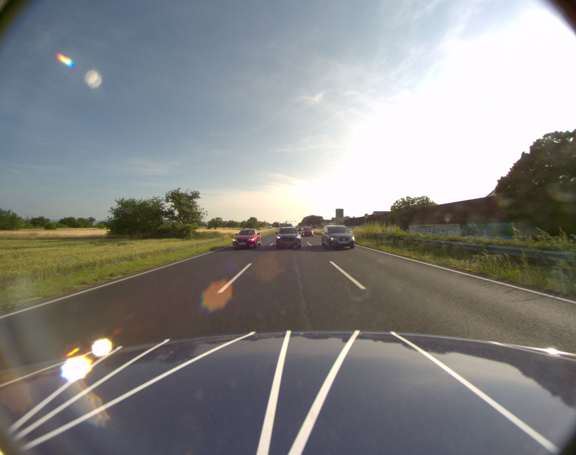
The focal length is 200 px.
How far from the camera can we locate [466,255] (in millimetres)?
8623

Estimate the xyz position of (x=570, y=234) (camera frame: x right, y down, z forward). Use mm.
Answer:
(30506, 568, 21946)

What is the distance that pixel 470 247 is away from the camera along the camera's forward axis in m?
8.40

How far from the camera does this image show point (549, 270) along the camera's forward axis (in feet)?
18.8

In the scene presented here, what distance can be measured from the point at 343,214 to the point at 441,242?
21.8 meters

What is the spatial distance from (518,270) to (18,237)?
5636 cm

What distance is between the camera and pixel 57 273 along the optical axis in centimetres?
875

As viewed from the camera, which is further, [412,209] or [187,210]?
[412,209]

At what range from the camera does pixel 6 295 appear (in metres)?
5.76

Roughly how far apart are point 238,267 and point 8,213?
129867mm

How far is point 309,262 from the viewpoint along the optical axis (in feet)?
31.2

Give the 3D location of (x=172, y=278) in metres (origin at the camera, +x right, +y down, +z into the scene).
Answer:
(-4.13, 1.73, 7.13)

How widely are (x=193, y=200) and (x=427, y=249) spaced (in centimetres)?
3196

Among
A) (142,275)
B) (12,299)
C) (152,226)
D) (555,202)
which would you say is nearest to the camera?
(12,299)

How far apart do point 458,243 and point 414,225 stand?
42.7m

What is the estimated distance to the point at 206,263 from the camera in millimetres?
10117

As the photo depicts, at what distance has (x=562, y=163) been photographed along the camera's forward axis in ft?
63.3

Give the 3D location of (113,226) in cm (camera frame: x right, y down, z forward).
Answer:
(-3086, -61, 3542)

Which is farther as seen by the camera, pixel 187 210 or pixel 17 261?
pixel 187 210

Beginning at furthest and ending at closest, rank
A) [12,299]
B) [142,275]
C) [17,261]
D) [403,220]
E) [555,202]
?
[403,220] → [555,202] → [17,261] → [142,275] → [12,299]

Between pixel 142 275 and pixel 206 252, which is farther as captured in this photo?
pixel 206 252

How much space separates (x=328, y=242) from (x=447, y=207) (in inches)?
1456

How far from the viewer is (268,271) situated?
7.88m
